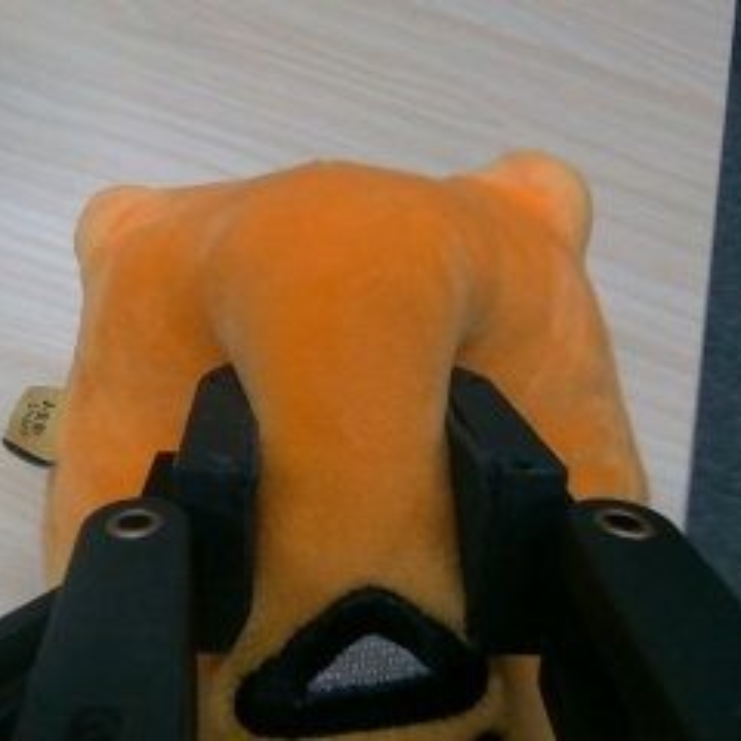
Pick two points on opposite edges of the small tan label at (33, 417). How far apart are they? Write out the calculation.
Real size: about 2.1 cm
Edge pixels: (29, 456), (37, 386)
Apparent size = sqrt((37 - 29)^2 + (456 - 386)^2) = 70 px
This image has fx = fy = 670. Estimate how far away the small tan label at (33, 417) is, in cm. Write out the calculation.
Distance = focal length * real size / apparent size = 670 * 2.1 / 70 = 20.1 cm
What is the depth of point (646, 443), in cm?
21.4
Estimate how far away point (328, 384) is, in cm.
8.7
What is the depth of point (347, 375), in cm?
8.7
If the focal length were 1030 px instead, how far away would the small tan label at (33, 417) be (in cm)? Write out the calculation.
Distance = focal length * real size / apparent size = 1030 * 2.1 / 70 = 30.9 cm
